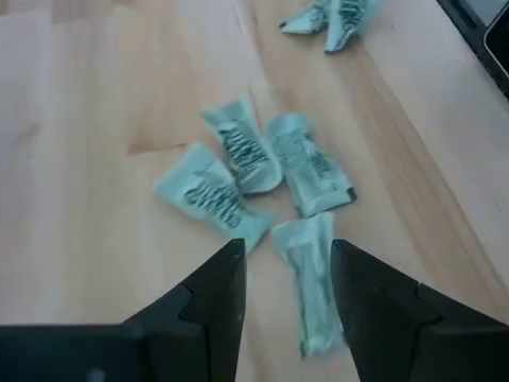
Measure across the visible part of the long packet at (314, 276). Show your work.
Physical size ≈ 5.9 cm
Edge pixels: (301, 220), (332, 349)
Apparent size = √((332 − 301)² + (349 − 220)²) = 133 px
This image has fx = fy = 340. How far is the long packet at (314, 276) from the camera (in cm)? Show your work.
Depth = focal length × physical size / apparent size = 340 × 5.9 / 133 = 15.1 cm
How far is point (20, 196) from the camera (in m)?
0.18
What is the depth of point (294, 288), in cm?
16.0
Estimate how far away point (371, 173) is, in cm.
18.6
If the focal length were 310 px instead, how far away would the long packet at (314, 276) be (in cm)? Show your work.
Depth = focal length × physical size / apparent size = 310 × 5.9 / 133 = 13.8 cm
